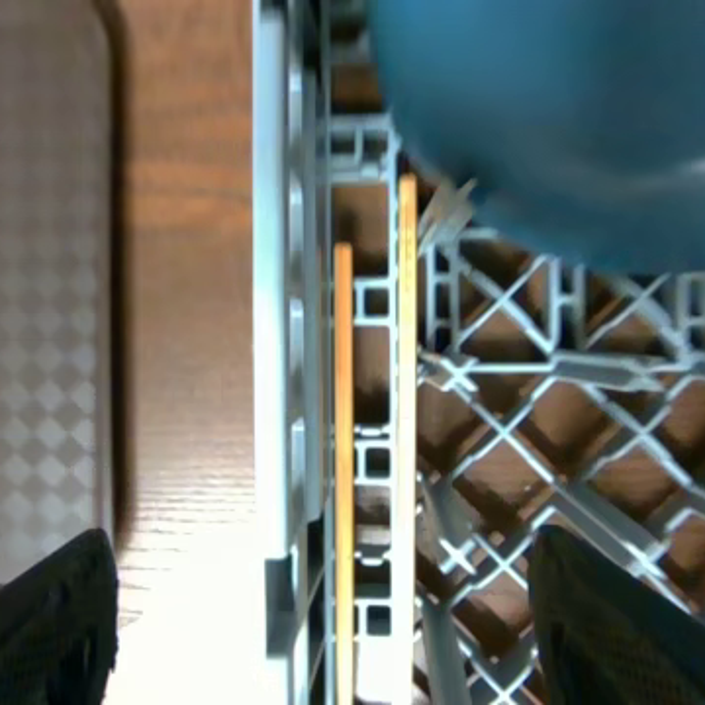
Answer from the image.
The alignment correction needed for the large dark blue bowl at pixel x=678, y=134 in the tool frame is 3.9 inches right and 2.1 inches up.
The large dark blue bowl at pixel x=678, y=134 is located 6.1 inches from the end effector's fingertips.
